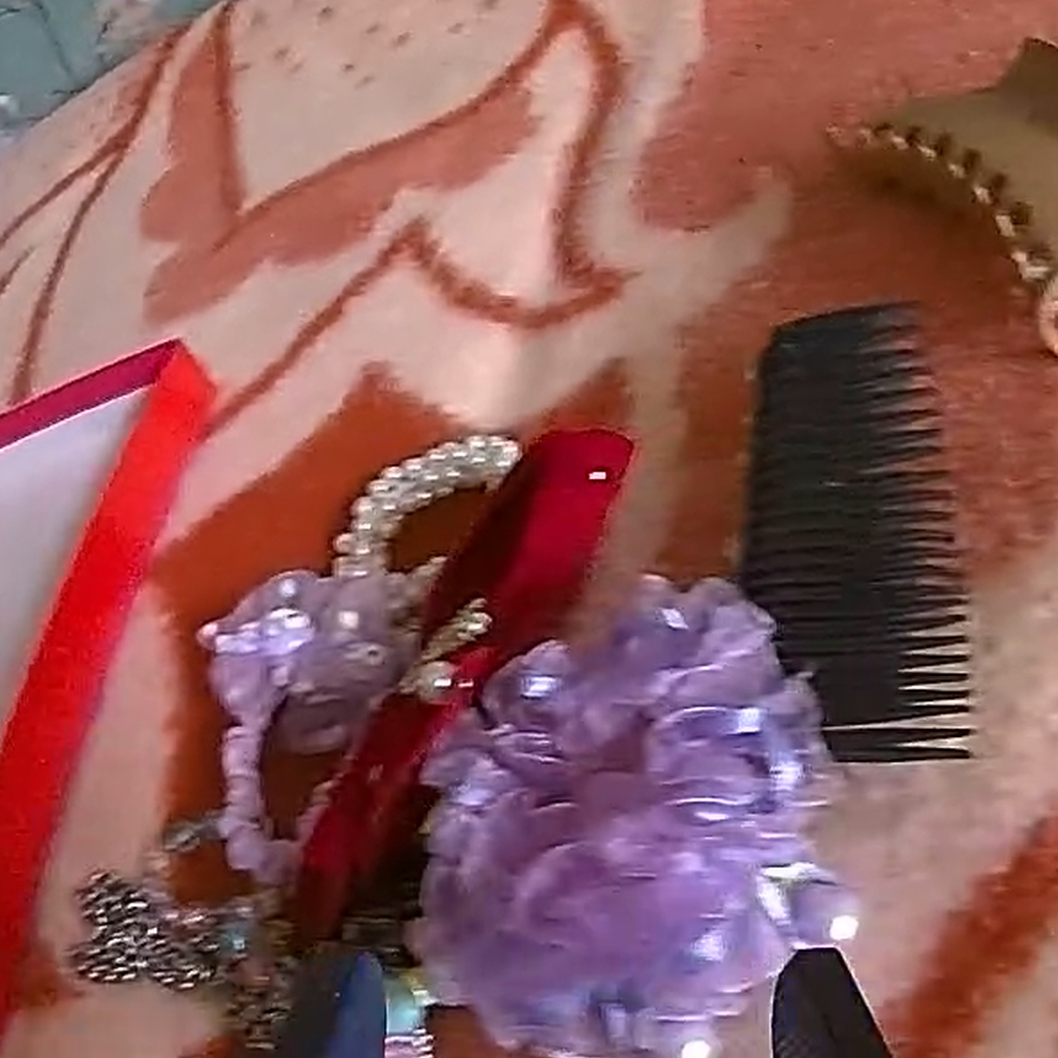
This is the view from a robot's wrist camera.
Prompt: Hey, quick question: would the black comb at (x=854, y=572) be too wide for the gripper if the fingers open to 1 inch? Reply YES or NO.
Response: YES

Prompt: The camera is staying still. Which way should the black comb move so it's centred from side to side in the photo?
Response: left

